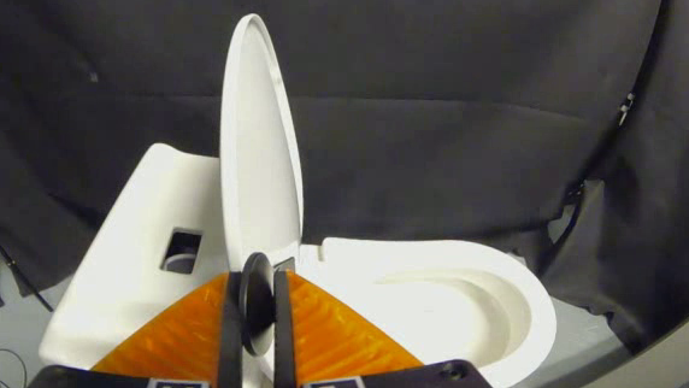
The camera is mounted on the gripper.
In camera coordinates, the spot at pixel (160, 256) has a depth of 36 centimeters.
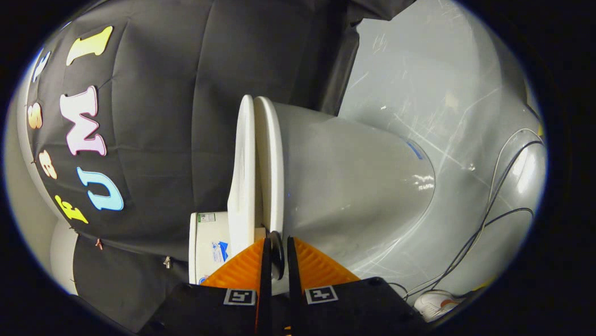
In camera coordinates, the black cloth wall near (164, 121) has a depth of 55 centimeters.
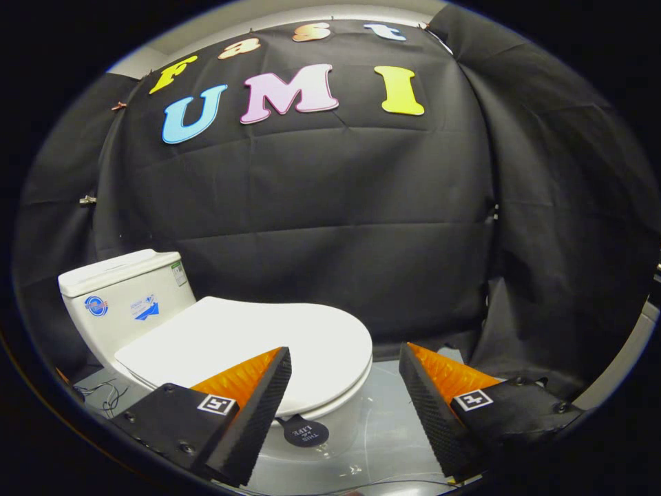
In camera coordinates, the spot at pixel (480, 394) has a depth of 6 centimeters.
